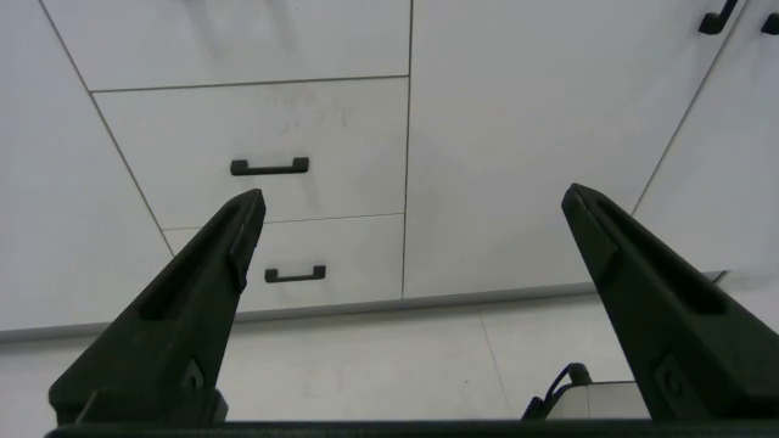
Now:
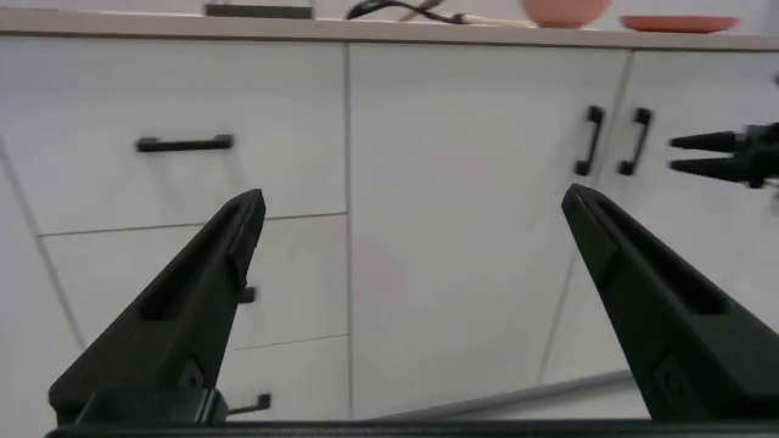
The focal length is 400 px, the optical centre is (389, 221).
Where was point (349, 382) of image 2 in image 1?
[402, 261]
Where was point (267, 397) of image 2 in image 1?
[321, 268]
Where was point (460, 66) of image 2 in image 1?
out of view
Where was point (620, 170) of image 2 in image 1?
[761, 28]
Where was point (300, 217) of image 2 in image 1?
[354, 79]
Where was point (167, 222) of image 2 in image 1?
[213, 80]
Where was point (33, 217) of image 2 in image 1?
[80, 70]
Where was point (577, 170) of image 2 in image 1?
[702, 28]
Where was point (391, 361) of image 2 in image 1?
[445, 244]
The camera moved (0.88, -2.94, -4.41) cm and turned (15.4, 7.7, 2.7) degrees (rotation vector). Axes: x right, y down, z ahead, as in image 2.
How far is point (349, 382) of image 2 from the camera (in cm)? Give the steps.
In image 1: (402, 261)
Lens distortion: small
Corrected for the turn = (402, 261) rotated by (-15.4, -7.7, -2.7) degrees = (352, 377)
Shift in y = 377 − 382 = -5 px, too small to triangulate
Depth by eye ≈ 69.6 cm
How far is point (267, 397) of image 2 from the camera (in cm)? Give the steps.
In image 1: (321, 268)
Lens distortion: small
Corrected for the turn = (321, 268) rotated by (-15.4, -7.7, -2.7) degrees = (262, 392)
Shift in x = 262 − 267 = -5 px, too small to triangulate
Depth by eye ≈ 65.5 cm
